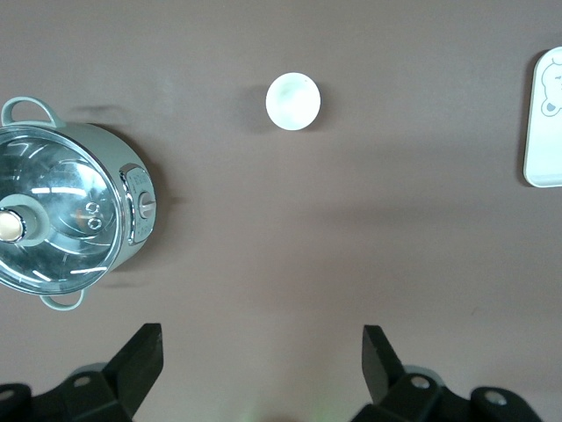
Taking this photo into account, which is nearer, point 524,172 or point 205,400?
point 524,172

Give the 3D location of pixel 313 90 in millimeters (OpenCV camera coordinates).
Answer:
(43, -176, 480)

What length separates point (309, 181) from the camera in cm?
59.0

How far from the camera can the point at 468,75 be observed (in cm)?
54.7

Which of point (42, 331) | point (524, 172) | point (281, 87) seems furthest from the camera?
point (42, 331)

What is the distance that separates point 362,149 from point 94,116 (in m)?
0.453

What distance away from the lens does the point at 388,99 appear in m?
0.556

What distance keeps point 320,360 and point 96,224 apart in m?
0.480

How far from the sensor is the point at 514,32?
20.91 inches

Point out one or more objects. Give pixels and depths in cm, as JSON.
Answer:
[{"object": "tray", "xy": [546, 123], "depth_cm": 56.1}, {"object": "pot", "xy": [66, 218], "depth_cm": 52.3}, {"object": "cup", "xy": [293, 100], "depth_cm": 49.5}]

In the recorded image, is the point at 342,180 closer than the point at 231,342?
Yes

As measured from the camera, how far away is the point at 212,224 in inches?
24.00

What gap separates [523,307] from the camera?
0.645m

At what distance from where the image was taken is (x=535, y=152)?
0.571 meters

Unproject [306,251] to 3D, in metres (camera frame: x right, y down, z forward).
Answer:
(0.042, 0.066, 0.620)

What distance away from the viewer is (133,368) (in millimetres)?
124

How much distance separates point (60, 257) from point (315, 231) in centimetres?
41.5

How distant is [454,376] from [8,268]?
2.647 feet
